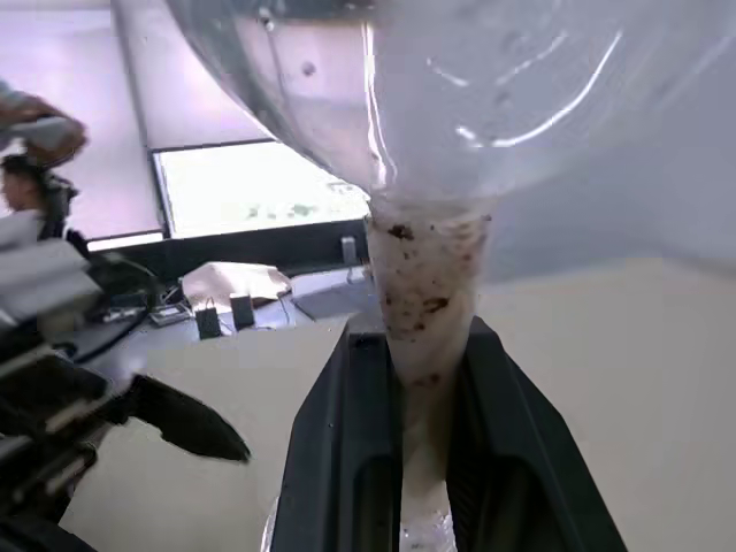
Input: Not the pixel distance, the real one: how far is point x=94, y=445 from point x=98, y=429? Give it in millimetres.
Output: 10 millimetres
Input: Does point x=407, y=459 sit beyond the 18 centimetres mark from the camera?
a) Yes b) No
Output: b) No
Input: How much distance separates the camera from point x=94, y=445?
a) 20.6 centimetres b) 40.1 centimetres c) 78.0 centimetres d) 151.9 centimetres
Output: a) 20.6 centimetres
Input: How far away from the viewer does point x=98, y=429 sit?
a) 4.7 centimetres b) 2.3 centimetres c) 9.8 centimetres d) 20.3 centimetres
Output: d) 20.3 centimetres
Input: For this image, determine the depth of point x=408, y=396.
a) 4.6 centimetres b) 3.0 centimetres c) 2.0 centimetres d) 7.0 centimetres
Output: d) 7.0 centimetres
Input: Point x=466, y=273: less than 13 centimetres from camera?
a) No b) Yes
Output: b) Yes
